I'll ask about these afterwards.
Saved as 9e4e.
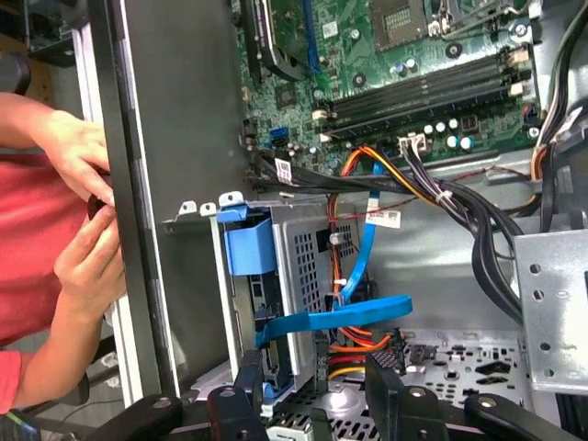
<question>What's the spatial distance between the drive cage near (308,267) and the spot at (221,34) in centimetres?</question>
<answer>25.3</answer>
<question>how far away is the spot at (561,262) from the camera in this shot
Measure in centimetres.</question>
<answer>13.4</answer>
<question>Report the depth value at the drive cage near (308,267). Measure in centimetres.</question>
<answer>24.1</answer>
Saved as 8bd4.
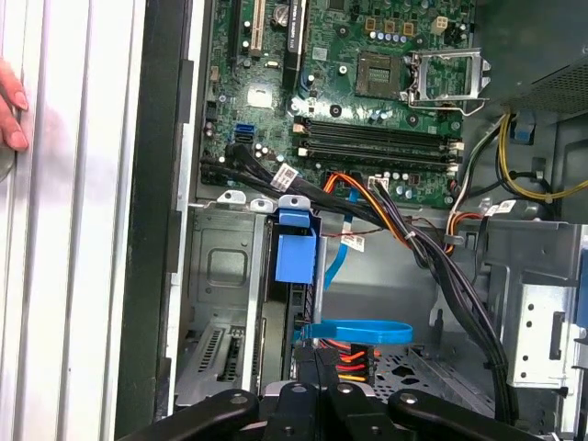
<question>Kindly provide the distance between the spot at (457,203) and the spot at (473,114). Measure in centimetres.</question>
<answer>9.0</answer>
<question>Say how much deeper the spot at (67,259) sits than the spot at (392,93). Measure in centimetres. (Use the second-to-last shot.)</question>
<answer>13.2</answer>
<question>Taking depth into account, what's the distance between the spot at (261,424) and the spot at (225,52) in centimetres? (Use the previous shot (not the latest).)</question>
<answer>34.5</answer>
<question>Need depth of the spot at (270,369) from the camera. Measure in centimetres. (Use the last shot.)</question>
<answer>20.8</answer>
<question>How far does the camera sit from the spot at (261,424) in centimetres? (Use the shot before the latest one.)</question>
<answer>9.3</answer>
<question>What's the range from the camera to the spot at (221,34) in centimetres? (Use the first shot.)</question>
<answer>35.1</answer>
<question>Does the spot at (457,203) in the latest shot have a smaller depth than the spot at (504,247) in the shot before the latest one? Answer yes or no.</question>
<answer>No.</answer>
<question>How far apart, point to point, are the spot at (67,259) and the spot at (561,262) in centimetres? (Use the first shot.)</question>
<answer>46.7</answer>
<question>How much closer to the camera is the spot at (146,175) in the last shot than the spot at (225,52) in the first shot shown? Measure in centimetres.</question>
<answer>17.5</answer>
